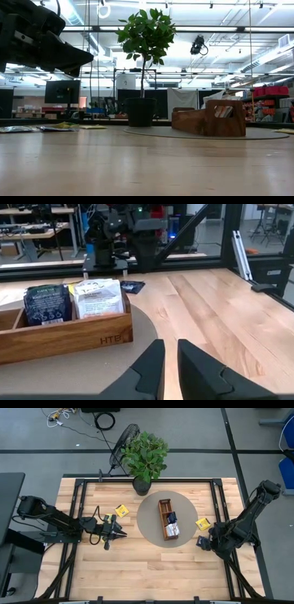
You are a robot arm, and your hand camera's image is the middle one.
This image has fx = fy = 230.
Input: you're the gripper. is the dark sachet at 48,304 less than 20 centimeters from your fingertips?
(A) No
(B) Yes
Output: (A)
